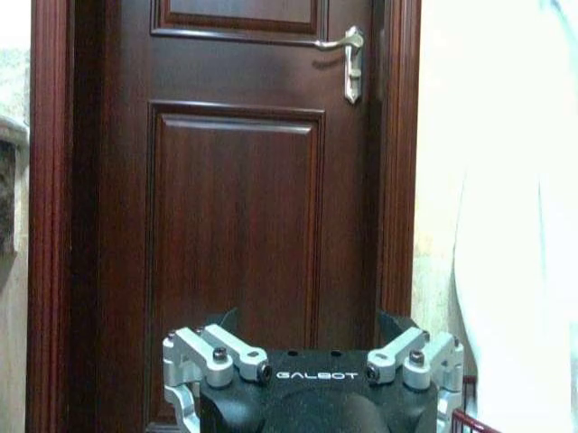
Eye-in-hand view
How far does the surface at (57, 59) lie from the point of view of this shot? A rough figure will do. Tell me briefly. Maybe 63 cm.
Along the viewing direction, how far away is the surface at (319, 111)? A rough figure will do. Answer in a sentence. The depth is 77 cm.
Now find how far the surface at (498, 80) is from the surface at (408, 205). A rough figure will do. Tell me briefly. Roughly 32 cm.
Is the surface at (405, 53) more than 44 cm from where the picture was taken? Yes.
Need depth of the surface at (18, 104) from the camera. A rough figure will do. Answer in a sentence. Its depth is about 62 cm.
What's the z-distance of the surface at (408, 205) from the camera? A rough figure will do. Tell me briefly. 65 cm.
